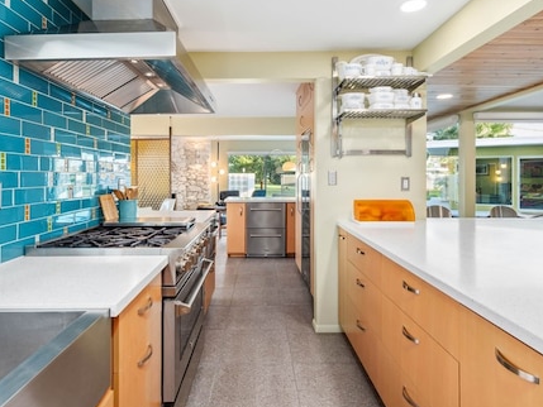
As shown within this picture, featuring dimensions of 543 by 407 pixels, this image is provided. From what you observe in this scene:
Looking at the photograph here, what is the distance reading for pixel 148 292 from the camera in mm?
1410

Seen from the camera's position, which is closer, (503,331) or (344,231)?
(503,331)

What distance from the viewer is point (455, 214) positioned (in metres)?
7.03

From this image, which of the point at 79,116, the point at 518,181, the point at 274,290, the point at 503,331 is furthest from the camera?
the point at 518,181

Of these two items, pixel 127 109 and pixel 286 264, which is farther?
pixel 286 264

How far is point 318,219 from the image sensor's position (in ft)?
10.0

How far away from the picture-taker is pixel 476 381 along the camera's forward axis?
1064mm

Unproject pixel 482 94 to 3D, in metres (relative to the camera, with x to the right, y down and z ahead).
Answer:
(2.39, -1.24, 4.21)

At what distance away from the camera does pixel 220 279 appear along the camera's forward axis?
4538 mm

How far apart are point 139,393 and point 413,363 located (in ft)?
3.50

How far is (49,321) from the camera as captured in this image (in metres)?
1.00

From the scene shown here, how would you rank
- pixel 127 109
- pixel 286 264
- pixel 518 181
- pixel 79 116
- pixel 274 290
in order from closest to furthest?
pixel 79 116, pixel 127 109, pixel 274 290, pixel 286 264, pixel 518 181

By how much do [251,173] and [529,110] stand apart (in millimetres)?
6413

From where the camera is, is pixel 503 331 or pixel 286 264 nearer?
pixel 503 331

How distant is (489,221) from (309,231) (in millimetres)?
1607

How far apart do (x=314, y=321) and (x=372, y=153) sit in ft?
4.83

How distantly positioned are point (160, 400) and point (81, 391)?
83 centimetres

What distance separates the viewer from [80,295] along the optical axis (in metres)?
1.11

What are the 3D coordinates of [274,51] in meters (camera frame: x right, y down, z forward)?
(0.02, -1.25, 2.98)

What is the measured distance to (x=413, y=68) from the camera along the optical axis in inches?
106

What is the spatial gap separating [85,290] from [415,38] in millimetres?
2795

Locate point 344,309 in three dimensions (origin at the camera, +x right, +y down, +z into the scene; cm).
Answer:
(55, 79, 276)

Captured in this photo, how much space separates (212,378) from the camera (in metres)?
2.26
